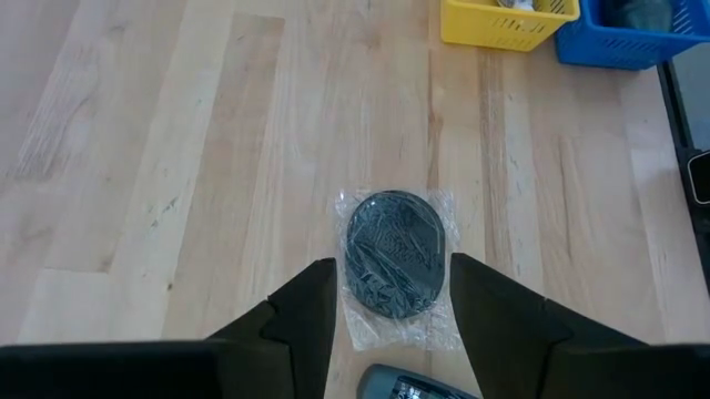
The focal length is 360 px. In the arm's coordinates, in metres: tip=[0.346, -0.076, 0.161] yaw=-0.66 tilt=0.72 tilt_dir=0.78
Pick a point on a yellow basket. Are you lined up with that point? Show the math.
Yellow basket: pixel (479, 23)
Spot straight below the gripper: (347, 309)
Error right in the image: about 0.108 m
Error up in the image: about 0.232 m
Image right, in the arm's axes = (cos(yaw), sin(yaw)) = (cos(-0.66), sin(-0.66)) = (0.790, -0.613)
Image up, in the arm's axes = (-sin(yaw), cos(yaw)) = (0.613, 0.790)
Move = error right * image right + error up * image up = 0.108 * (0.790, -0.613) + 0.232 * (0.613, 0.790) = (0.228, 0.117) m
New position = tip + move = (0.346, -0.076) + (0.228, 0.117) = (0.574, 0.041) m
Distance to move = sqrt(0.228^2 + 0.117^2) = 0.256 m
Lined up (within 0.02 m)? 0.256 >= 0.02, so no
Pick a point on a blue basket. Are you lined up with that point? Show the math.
Blue basket: pixel (595, 44)
Spot straight below the gripper: (347, 309)
Error right in the image: about 0.211 m
Error up in the image: about 0.217 m
Image right, in the arm's axes = (cos(yaw), sin(yaw)) = (cos(-0.66), sin(-0.66)) = (0.790, -0.613)
Image up, in the arm's axes = (-sin(yaw), cos(yaw)) = (0.613, 0.790)
Move = error right * image right + error up * image up = 0.211 * (0.790, -0.613) + 0.217 * (0.613, 0.790) = (0.300, 0.042) m
New position = tip + move = (0.346, -0.076) + (0.300, 0.042) = (0.646, -0.034) m
Distance to move = sqrt(0.300^2 + 0.042^2) = 0.303 m
Lined up (within 0.02 m)? 0.303 >= 0.02, so no
